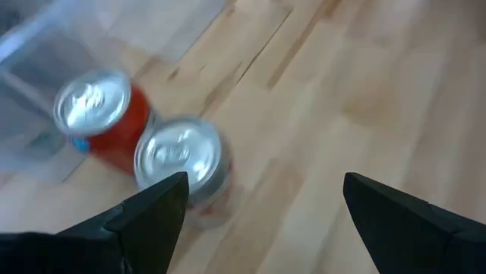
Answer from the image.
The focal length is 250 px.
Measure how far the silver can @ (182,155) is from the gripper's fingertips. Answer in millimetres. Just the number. 66
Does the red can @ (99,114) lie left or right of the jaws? left
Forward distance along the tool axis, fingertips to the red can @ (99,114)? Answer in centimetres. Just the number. 6.5
